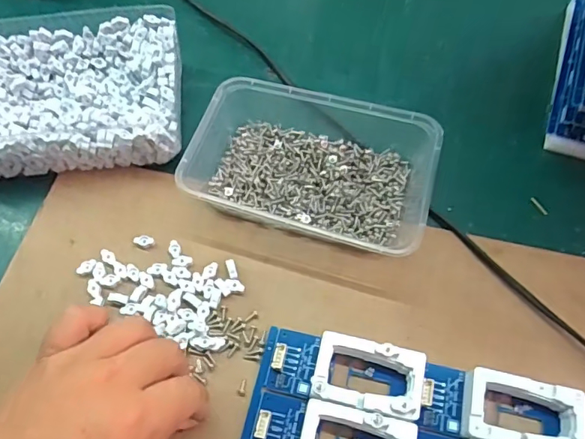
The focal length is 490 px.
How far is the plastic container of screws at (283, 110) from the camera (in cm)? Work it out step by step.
Endpoints: (188, 143), (432, 194)
True size ≈ 17.8 cm
Size in pixels = √((432 - 188)² + (194 - 143)²) = 249 px
Depth = focal length × true size / size in pixels = 490 × 17.8 / 249 = 35.0 cm
